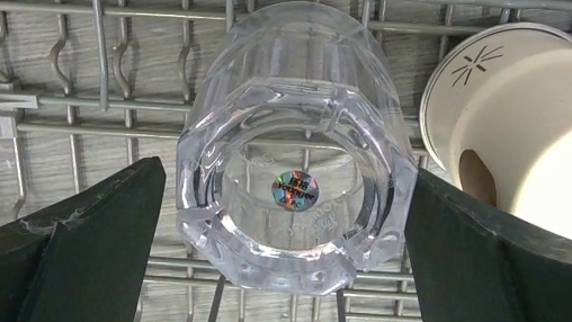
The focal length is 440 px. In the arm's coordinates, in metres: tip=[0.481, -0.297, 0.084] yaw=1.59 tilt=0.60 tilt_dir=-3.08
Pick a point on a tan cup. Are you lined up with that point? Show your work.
Tan cup: at (545, 145)
Going straight down, the gripper lands at: (279, 169)
Offset right in the image ~ 0.071 m
Offset up in the image ~ 0.020 m
Image right, in the arm's axes = (cos(yaw), sin(yaw)) = (cos(1.59), sin(1.59)) = (-0.019, 1.000)
Image up, in the arm's axes = (-sin(yaw), cos(yaw)) = (-1.000, -0.019)
Move = offset right * image right + offset up * image up = 0.071 * (-0.019, 1.000) + 0.020 * (-1.000, -0.019) = (-0.021, 0.071) m
Goal = tip + move = (0.481, -0.297) + (-0.021, 0.071) = (0.460, -0.226) m
Distance to move = sqrt((-0.021)**2 + 0.071**2) = 0.074 m
Lined up (within 0.02 m)? 0.074 >= 0.02, so no
